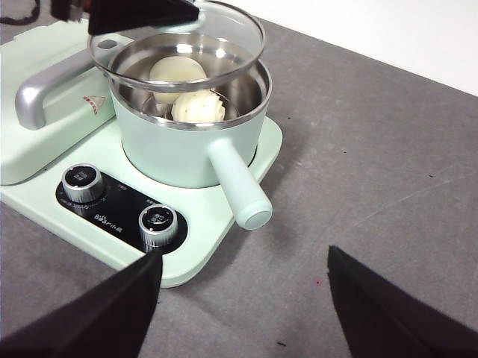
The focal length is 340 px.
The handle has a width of 2.8 centimetres.
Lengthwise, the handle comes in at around 8.7 centimetres.
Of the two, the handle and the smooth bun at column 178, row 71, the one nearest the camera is the handle.
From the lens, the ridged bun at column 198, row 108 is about 33.1 centimetres away.
